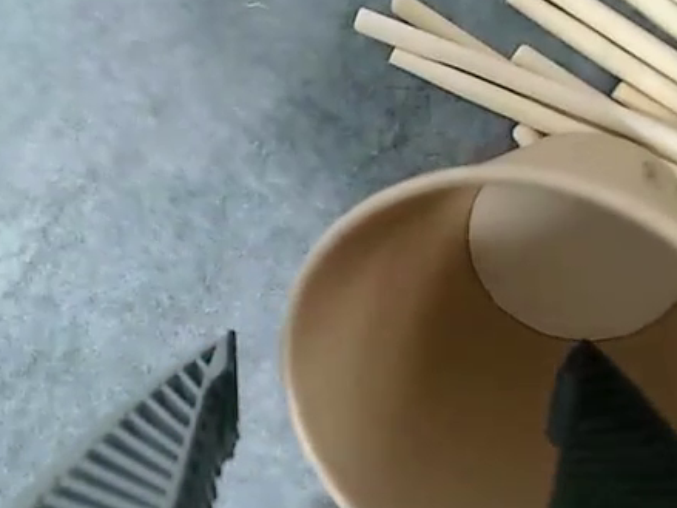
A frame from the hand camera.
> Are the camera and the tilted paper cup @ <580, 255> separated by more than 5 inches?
yep
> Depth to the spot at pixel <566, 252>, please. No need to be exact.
around 7 inches
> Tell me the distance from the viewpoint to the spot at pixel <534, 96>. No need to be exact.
around 7 inches
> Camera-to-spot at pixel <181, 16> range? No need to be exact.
around 7 inches
